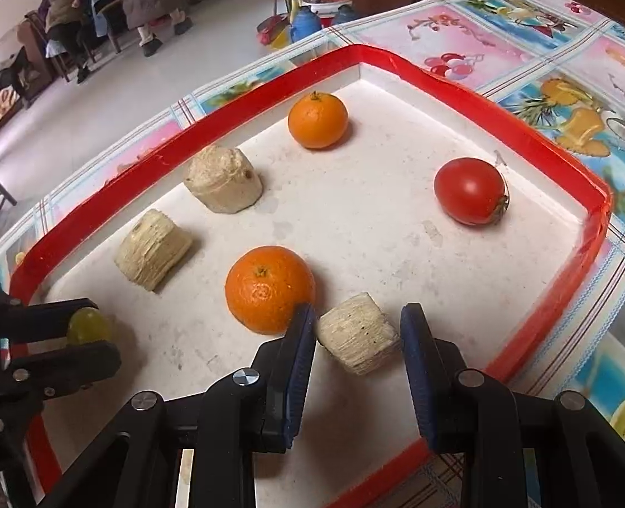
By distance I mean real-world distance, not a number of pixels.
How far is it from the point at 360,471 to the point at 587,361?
0.108 metres

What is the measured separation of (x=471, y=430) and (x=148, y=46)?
312.3 centimetres

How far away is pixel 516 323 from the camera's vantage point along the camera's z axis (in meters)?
0.126

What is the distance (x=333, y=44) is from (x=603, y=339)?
0.286 meters

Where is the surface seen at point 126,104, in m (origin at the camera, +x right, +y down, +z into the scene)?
(-1.262, -0.943, 1.878)

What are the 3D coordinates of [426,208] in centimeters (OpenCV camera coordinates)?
(5.6, -2.2, 16.3)

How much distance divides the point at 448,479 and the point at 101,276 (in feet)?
0.676

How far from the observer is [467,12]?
27.1 cm

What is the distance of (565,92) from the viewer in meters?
0.196

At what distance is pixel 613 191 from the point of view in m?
0.146

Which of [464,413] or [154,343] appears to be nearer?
[464,413]

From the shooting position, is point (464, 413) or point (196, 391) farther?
point (196, 391)

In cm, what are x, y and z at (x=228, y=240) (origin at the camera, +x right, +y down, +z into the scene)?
(-4.4, -0.6, 17.5)

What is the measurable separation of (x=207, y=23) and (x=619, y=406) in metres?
3.262

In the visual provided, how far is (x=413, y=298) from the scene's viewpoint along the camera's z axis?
5.59 inches

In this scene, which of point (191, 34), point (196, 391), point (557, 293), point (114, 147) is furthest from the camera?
point (191, 34)

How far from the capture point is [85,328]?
13.0 cm

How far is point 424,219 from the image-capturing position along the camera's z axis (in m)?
0.160

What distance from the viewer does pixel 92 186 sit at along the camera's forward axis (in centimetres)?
22.0

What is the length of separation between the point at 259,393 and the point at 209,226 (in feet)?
0.400

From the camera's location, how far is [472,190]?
13.5 centimetres

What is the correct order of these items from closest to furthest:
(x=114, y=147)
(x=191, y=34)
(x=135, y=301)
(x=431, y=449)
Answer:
(x=431, y=449) → (x=135, y=301) → (x=114, y=147) → (x=191, y=34)

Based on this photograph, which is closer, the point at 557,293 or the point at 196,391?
the point at 557,293
